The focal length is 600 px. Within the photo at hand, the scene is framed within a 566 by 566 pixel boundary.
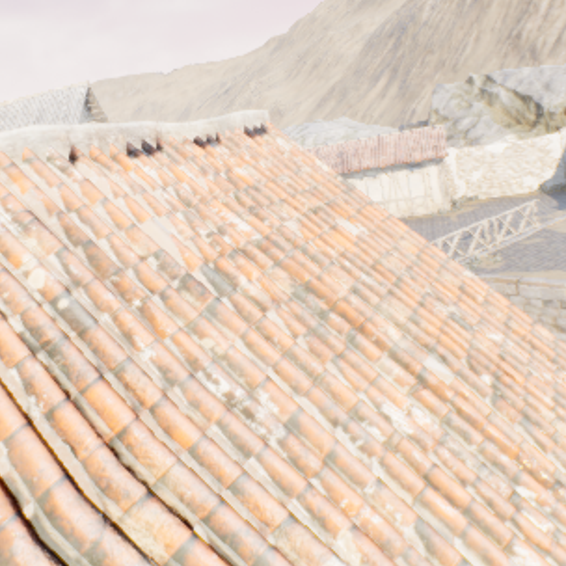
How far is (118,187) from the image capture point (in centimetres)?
344

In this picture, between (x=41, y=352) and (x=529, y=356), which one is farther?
(x=529, y=356)

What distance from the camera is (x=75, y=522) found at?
6.17 ft

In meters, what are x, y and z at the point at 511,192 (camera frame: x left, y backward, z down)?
(-12.50, -35.22, -5.34)

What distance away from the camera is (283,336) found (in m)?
3.29

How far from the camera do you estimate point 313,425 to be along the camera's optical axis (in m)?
2.91

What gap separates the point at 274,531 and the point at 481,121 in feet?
130

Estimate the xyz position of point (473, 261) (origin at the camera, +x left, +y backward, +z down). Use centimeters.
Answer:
(-660, -2247, -94)

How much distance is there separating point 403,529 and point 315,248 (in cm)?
212

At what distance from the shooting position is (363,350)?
373 cm

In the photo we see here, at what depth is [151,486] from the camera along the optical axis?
2.18m

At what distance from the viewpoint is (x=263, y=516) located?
7.79ft

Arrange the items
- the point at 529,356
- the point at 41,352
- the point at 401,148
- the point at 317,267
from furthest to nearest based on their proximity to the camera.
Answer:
1. the point at 401,148
2. the point at 529,356
3. the point at 317,267
4. the point at 41,352

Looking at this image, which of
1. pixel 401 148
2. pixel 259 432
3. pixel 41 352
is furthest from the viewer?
pixel 401 148

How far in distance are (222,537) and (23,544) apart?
73 cm

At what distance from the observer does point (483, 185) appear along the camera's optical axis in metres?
35.4

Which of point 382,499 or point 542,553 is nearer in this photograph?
point 382,499

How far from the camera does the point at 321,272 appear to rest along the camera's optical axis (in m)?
4.16

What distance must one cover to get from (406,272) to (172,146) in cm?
215

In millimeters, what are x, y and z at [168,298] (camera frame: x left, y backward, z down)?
(595, -3003, 68)

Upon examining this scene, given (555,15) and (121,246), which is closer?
(121,246)

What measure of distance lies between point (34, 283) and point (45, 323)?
277 millimetres

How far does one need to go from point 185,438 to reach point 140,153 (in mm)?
2246
